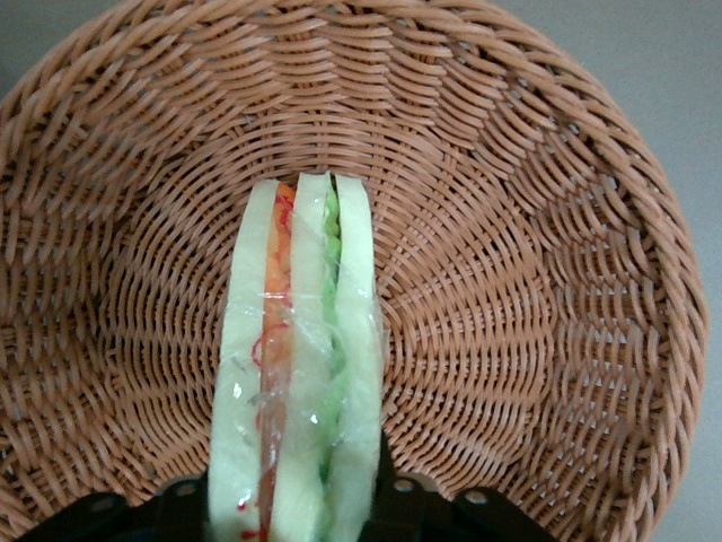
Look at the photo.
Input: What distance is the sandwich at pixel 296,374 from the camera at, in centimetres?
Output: 13.0
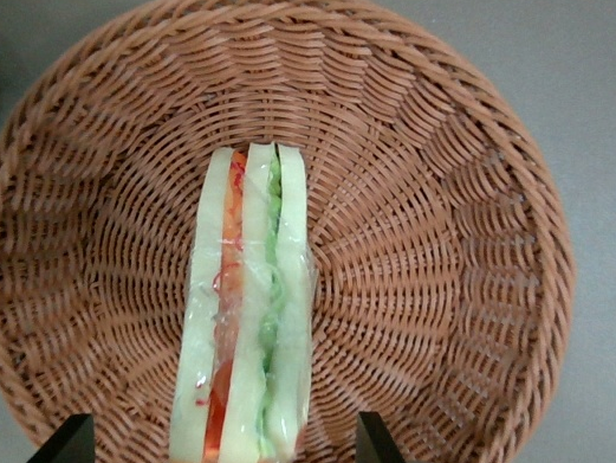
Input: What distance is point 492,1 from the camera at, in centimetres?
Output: 24.1
